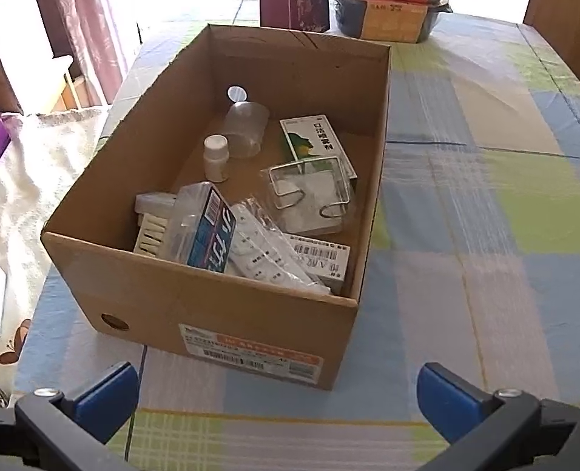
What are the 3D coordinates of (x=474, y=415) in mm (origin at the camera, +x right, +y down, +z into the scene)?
(46, 44, 99)

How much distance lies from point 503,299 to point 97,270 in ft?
1.155

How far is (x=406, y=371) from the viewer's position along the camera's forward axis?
1.147 ft

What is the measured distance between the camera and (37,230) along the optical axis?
0.780m

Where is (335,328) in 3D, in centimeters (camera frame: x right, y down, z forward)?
(2.7, 5.5, 26.3)

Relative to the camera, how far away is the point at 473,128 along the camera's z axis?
0.567m

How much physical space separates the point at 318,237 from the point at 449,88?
36.3 centimetres

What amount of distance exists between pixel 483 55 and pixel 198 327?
69.3cm

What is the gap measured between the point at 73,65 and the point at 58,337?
58.12 inches

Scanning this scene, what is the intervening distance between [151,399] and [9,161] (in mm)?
858

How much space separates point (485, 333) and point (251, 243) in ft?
0.728

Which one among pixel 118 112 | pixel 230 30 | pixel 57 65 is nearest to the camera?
pixel 230 30

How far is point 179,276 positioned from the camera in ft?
0.845

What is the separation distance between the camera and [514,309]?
15.29 inches

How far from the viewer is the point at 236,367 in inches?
13.42

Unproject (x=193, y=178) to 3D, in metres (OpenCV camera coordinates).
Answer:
(-0.104, -0.063, 0.483)

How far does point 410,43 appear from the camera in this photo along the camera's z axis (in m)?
0.711

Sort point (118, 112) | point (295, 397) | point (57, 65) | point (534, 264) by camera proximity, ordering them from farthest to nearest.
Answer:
point (57, 65), point (118, 112), point (534, 264), point (295, 397)

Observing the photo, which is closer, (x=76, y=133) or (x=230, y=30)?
(x=230, y=30)

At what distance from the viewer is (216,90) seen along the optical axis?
0.539 m

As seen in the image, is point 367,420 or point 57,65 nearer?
point 367,420

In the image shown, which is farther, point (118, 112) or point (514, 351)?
point (118, 112)

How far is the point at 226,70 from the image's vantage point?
1.684ft
